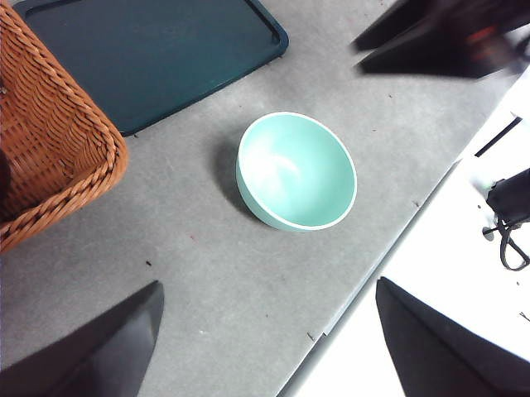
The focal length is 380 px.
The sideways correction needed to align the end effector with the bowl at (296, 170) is 1.1 inches to the right.
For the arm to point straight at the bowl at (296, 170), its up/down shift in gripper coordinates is 1.8 inches down.
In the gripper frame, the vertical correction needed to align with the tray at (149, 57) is 2.8 inches up.
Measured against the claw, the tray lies left.
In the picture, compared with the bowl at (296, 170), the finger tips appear lower.
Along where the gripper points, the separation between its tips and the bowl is 11.6 inches.
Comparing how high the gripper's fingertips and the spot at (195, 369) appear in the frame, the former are higher.
